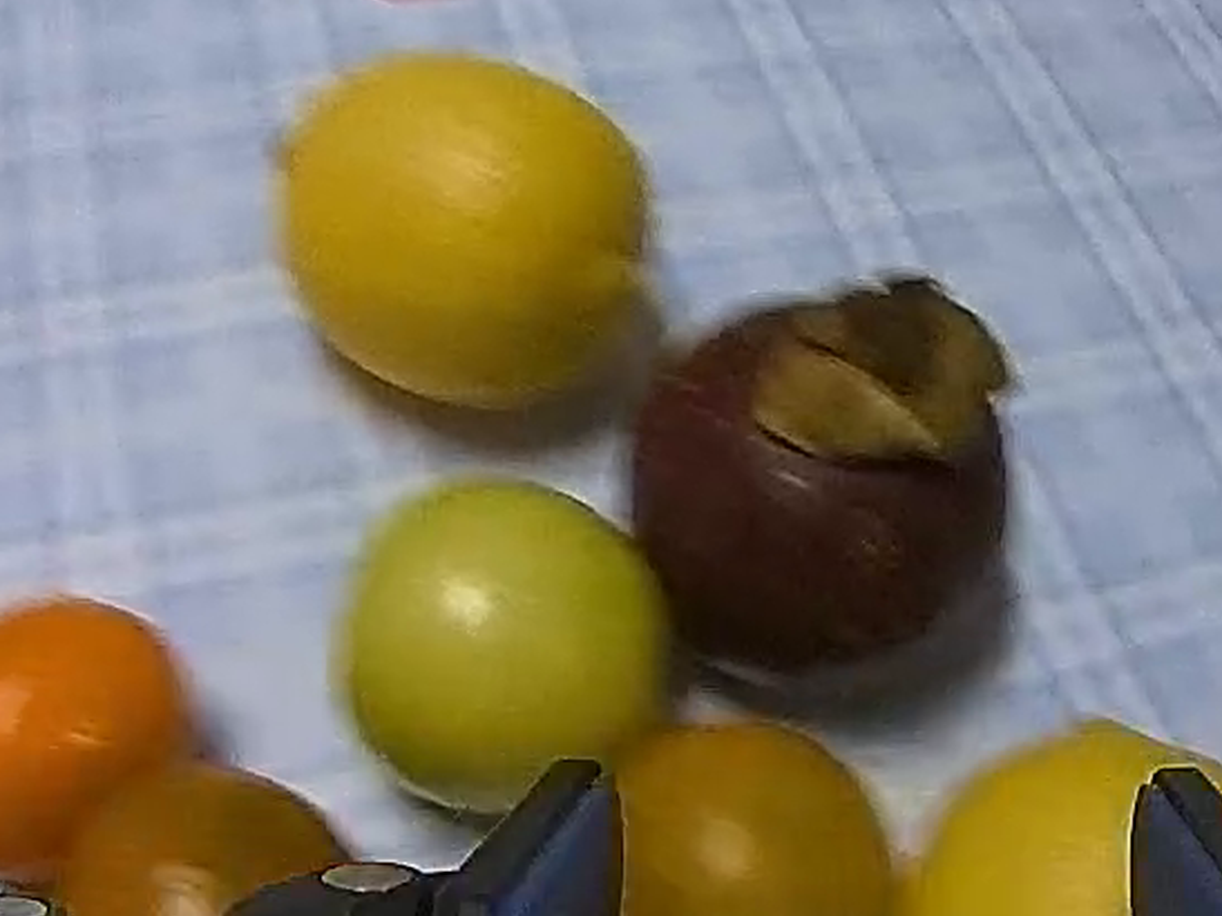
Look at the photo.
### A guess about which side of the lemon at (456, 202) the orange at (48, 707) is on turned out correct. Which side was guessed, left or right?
left

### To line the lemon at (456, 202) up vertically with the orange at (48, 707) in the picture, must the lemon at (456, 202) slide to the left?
yes

